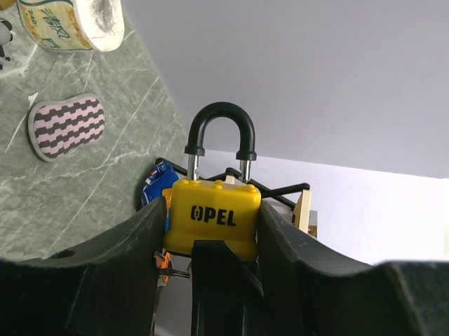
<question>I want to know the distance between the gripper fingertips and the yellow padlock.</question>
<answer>Approx. 20 mm.</answer>
